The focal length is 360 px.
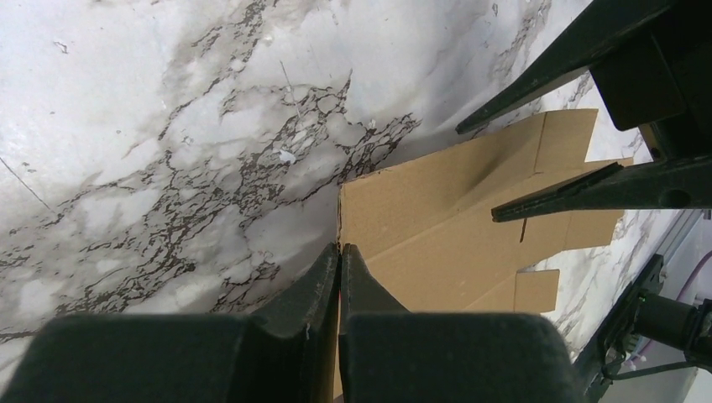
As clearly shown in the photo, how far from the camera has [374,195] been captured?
17.4cm

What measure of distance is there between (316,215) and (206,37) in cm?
9.8

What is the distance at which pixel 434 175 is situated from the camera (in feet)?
0.655

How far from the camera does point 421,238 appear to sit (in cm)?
21.4

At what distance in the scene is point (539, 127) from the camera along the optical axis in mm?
249

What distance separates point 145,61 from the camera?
141mm

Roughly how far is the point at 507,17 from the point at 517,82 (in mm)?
123

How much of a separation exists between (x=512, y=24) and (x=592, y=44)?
0.140 metres

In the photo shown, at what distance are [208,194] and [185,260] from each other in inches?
1.24

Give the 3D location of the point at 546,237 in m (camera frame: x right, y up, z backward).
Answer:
(0.165, -0.028, -0.320)

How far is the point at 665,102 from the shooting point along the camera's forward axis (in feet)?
0.522

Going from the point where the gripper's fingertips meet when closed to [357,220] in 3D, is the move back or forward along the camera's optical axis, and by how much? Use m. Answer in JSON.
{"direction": "forward", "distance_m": 0.022}

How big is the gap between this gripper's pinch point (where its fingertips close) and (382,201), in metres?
0.041

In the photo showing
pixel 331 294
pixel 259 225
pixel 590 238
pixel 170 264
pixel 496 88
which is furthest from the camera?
pixel 590 238

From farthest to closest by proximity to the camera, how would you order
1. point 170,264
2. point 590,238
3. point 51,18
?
point 590,238 > point 170,264 > point 51,18

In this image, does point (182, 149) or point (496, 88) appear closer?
point (182, 149)

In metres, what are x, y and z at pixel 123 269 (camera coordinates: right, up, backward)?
(-0.097, -0.026, -0.148)

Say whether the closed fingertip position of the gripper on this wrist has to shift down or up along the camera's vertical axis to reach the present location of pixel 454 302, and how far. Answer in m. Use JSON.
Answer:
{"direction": "down", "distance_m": 0.053}

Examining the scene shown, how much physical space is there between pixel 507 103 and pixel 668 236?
0.595 meters

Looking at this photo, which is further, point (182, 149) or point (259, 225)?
point (259, 225)

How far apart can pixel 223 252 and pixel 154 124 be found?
0.063 m

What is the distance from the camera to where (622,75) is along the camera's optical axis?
17.5 centimetres

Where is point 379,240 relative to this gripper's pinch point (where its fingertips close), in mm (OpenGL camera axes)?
(17, 1, -38)

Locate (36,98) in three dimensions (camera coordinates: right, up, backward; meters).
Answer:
(-0.112, 0.037, -0.124)

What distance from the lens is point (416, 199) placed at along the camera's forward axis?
196 mm

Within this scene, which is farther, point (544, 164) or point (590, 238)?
point (590, 238)

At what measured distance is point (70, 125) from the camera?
0.131 meters
